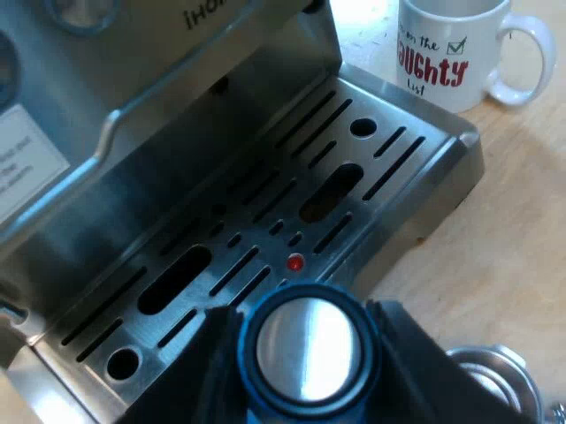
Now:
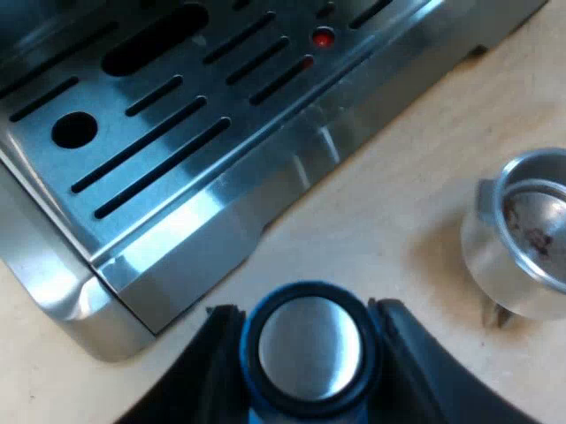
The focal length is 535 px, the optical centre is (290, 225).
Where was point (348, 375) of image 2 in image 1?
moved
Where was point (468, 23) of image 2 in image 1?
[405, 229]
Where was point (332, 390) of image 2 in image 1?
moved
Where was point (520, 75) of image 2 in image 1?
[461, 246]
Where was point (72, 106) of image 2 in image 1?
[120, 344]
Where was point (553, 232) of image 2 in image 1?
hidden
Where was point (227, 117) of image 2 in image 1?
hidden
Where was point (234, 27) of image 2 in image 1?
[230, 261]
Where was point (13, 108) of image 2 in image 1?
[79, 349]
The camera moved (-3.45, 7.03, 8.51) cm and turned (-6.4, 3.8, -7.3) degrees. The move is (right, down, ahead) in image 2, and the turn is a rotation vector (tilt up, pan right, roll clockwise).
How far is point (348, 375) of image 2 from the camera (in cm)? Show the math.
Same point in image 1: it moved, so can't triangulate
Depth ~ 9.1 cm
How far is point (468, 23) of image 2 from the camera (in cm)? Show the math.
Same point in image 1: (405, 229)
Lens distortion: small
With the camera's turn undone = (405, 229) rotated by (6.4, -3.8, 7.3) degrees = (371, 182)
Shift in y = 182 - 23 = 159 px
Pixels from centre = 182 - 225 = -43 px
Depth = (focal length * move down - pixels from centre * move ahead) / shift = (535 * 7.03 - (-43) * 8.51) / 159 = (3761.05 - (-365.93)) / 159 = 4126.98 / 159 = 26.0 cm
